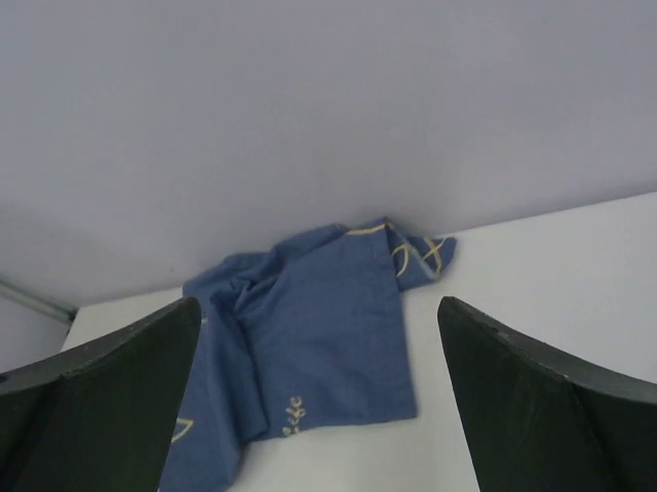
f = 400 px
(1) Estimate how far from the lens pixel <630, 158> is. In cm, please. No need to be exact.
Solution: The camera is 39 centimetres from pixel <630, 158>.
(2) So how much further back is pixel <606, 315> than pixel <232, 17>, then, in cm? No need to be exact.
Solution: Pixel <606, 315> sits 6 centimetres further back.
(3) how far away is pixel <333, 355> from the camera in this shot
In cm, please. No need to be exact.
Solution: 47 centimetres from the camera.
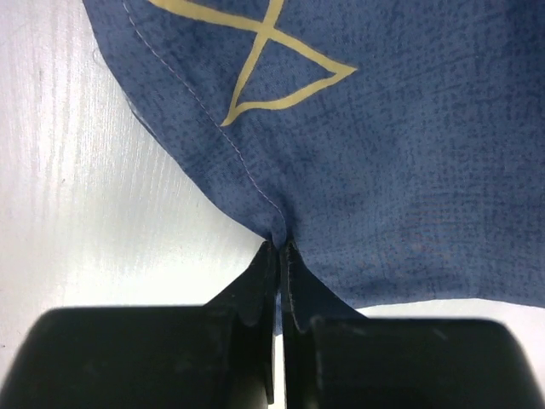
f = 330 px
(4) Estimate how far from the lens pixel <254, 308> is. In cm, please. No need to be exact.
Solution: The camera is 8 centimetres from pixel <254, 308>.
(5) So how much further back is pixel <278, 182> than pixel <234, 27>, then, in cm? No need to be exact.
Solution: Pixel <278, 182> sits 3 centimetres further back.
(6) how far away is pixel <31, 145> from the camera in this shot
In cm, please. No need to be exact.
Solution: 11 centimetres from the camera.
